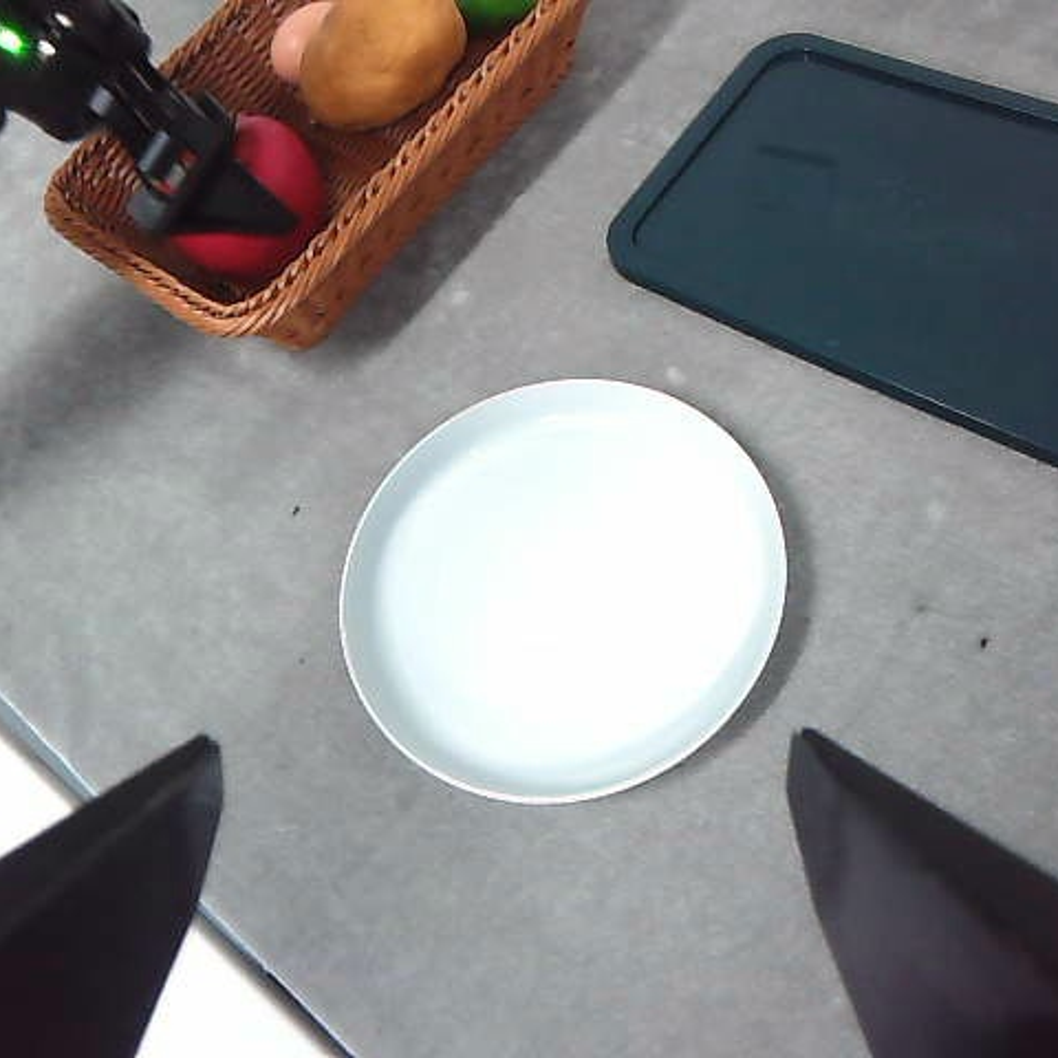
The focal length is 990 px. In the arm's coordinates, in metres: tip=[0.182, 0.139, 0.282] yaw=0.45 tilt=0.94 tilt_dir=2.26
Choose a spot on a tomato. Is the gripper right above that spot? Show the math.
Tomato: at (272, 186)
Going straight down, the gripper lands at: (738, 989)
Gap right in the picture ~ -0.173 m
Gap up in the picture ~ 0.347 m
Picture right, in the arm's axes = (cos(yaw), sin(yaw)) = (cos(0.45), sin(0.45)) = (0.900, 0.435)
Picture up, in the arm's axes = (-sin(yaw), cos(yaw)) = (-0.435, 0.900)
Move = gap right * picture right + gap up * picture up = -0.173 * (0.900, 0.435) + 0.347 * (-0.435, 0.900) = (-0.307, 0.237) m
New position = tip + move = (0.182, 0.139) + (-0.307, 0.237) = (-0.125, 0.376) m
Distance to move = sqrt((-0.307)**2 + 0.237**2) = 0.388 m
Lined up (within 0.02 m)? 0.388 >= 0.02, so no
